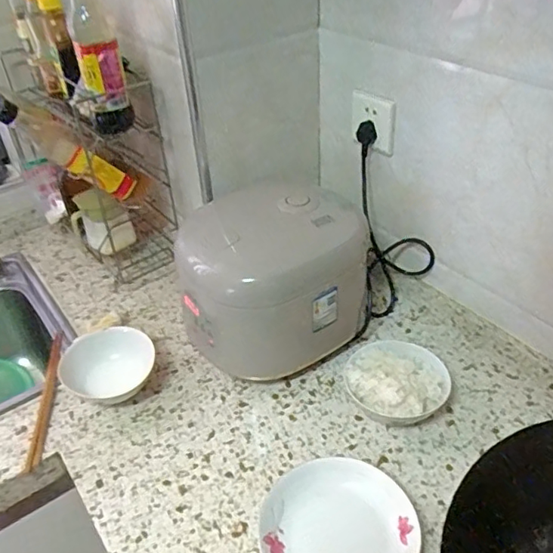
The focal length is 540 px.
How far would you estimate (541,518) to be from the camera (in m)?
0.502

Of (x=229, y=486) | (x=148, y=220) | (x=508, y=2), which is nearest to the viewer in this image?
(x=508, y=2)

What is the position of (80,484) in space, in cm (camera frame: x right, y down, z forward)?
(-24.6, 26.1, 68.1)

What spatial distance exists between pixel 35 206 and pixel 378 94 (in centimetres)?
72.6

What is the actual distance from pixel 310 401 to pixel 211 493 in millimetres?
186

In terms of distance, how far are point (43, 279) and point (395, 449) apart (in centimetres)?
70.7

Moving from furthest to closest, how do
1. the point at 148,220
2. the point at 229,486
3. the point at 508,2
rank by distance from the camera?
the point at 148,220
the point at 229,486
the point at 508,2

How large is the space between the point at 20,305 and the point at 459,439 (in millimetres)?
808

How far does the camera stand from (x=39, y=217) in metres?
1.127

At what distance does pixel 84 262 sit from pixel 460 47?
0.740 m

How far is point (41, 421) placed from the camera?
763 millimetres

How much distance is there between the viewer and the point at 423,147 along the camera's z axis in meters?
0.790

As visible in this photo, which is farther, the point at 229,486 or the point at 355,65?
the point at 355,65

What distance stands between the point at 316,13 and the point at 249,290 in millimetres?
459

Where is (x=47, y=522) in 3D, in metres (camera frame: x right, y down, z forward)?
(-0.322, 0.346, 0.766)

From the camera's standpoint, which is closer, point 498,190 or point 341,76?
point 498,190

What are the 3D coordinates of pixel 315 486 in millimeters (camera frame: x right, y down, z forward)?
(46, 246, 637)

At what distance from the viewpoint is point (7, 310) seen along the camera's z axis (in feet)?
3.361

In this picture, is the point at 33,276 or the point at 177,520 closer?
the point at 177,520

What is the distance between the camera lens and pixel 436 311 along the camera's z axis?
87.5 centimetres

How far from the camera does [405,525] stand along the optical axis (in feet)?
1.960

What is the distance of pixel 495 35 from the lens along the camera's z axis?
62.3 cm

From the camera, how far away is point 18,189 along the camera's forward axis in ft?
3.619
